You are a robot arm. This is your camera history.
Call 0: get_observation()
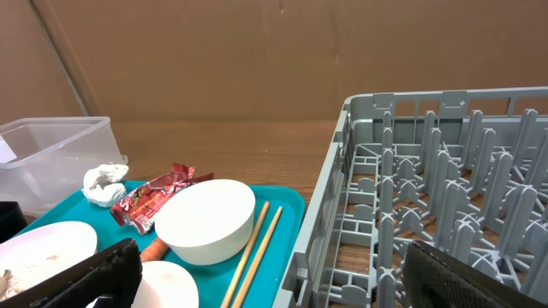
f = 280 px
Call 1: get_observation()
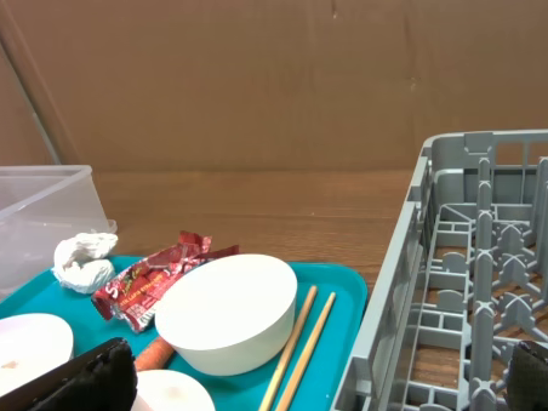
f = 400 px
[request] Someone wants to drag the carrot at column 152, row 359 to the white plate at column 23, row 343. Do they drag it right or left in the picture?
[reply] left
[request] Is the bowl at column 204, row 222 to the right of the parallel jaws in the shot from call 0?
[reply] no
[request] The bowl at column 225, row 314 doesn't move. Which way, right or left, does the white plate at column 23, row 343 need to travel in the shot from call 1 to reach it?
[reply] right
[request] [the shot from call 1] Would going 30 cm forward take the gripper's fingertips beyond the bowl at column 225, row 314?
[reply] yes
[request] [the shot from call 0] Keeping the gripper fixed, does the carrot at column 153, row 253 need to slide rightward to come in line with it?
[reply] yes
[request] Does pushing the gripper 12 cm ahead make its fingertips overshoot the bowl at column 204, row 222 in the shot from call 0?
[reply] no
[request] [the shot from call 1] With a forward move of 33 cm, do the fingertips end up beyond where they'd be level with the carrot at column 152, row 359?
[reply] yes
